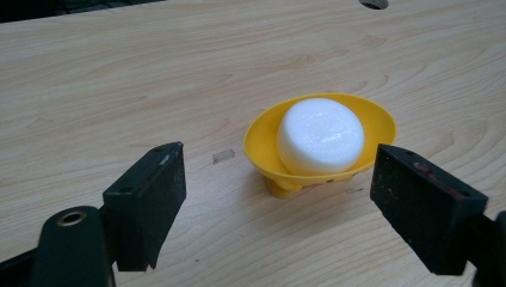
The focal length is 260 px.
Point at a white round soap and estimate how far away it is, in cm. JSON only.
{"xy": [320, 132], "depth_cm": 19.2}
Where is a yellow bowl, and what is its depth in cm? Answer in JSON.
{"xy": [285, 183], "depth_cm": 19.0}
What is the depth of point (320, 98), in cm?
21.2
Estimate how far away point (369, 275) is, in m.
0.200
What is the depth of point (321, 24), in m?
0.370
